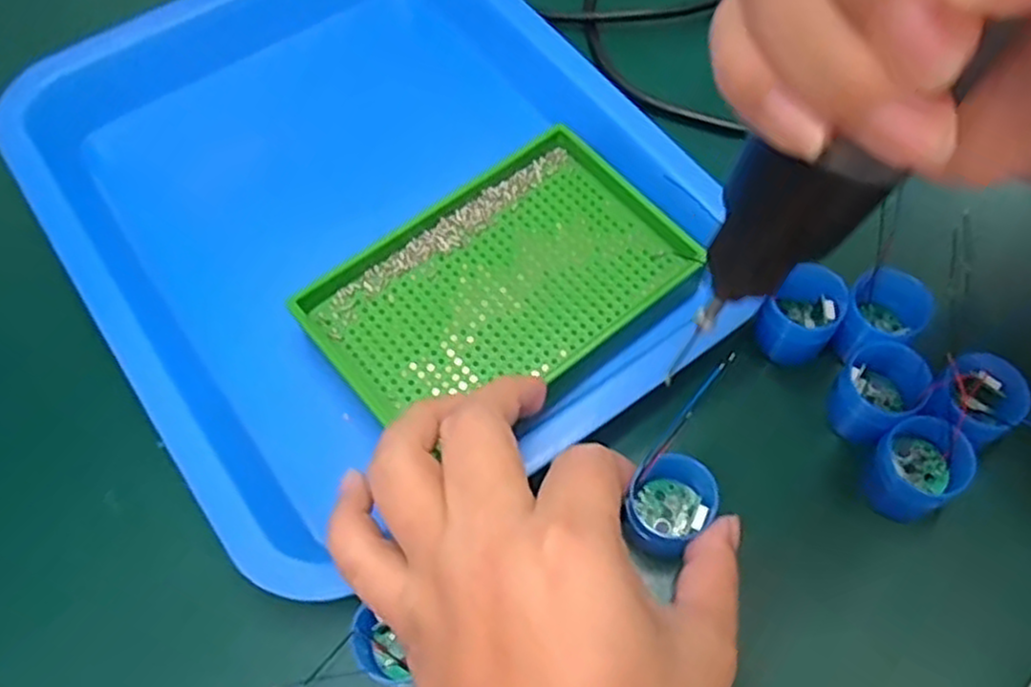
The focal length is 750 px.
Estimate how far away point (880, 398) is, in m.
0.264
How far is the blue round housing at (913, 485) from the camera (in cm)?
26.8
